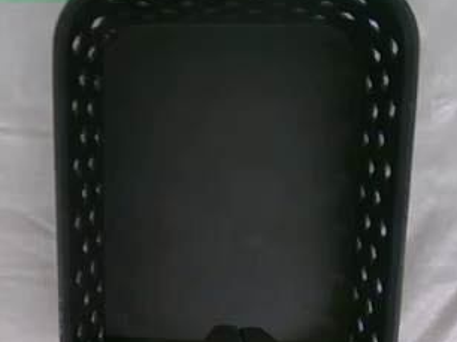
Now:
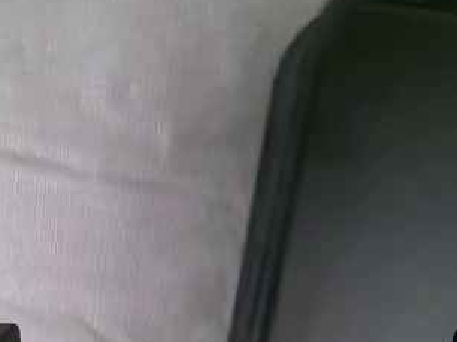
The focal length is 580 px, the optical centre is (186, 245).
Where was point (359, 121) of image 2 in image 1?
[146, 83]
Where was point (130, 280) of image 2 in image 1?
[45, 187]
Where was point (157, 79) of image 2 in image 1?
[43, 77]
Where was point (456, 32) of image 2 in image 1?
[186, 30]
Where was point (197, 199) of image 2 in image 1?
hidden
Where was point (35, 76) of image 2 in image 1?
out of view
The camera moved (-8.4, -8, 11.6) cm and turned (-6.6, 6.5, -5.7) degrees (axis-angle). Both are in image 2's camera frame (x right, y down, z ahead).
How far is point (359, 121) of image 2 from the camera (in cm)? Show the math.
Match in image 1: (146, 83)
Lens distortion: small
With the camera's turn undone = (146, 83) rotated by (6.6, -6.5, 5.7) degrees = (97, -1)
Parallax in x = 97 - 359 = -262 px
Pixels from centre = 97 - 186 = -89 px
Depth = (focal length · move right - pixels from centre · move ahead) / parallax = (580 · (-8.4) - (-89) · 11.6) / (-262) = (-4872 - (-1032.4)) / (-262) = -3839.6 / (-262) = 14.7 cm
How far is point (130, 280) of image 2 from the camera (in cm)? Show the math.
Match in image 1: (45, 187)
Lens distortion: small
With the camera's turn undone = (45, 187) rotated by (6.6, -6.5, 5.7) degrees = (-20, 97)
Parallax in y = 97 - 280 = -183 px
Pixels from centre = 97 - 245 = -148 px
Depth = (focal length · move down - pixels from centre · move ahead) / parallax = (580 · (-8) - (-148) · 11.6) / (-183) = (-4640 - (-1716.8)) / (-183) = -2923.2 / (-183) = 16.0 cm
